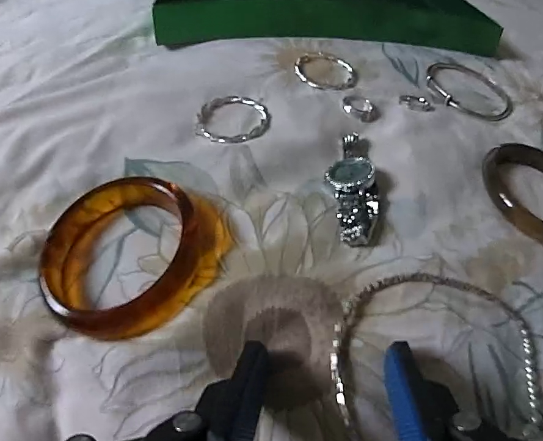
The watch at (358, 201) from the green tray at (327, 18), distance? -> 179 mm.
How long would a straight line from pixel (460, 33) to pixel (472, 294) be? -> 254 mm.
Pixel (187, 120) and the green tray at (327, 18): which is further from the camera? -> The green tray at (327, 18).
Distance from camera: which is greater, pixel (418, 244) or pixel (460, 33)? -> Pixel (460, 33).
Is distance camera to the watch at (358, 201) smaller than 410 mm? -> Yes.
